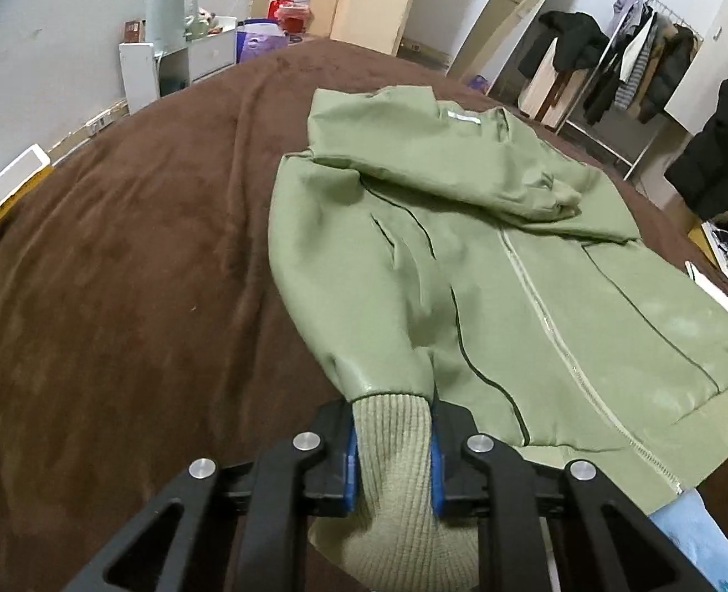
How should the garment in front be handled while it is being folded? Grip the fabric gently and lay each sleeve flat across the body, taking care not to snag the zipper.
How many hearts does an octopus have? Three
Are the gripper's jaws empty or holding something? Holding a sleeve cuff
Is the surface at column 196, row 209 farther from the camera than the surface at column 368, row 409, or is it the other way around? the surface at column 196, row 209
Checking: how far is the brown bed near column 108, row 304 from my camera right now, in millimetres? 230 millimetres
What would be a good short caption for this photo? A gripper holds the ribbed cuff of a light green jacket laid out on a brown surface.
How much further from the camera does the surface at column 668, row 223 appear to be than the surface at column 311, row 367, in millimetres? 319 millimetres
